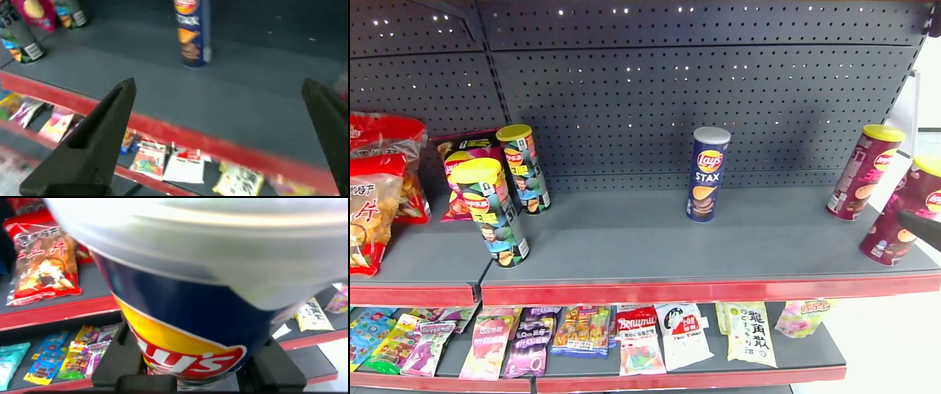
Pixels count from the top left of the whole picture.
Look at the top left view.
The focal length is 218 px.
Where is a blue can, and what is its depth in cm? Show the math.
Position in the image: (190, 23)
Edges: (176, 20), (210, 20)
Span in the image = 210 - 176 = 34 px
Actual span ≈ 6.5 cm
Depth = focal length × actual span / span in the image = 218 × 6.5 / 34 = 41.7 cm
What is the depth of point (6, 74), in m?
0.517
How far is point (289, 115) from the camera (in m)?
0.409
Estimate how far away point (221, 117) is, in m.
0.409
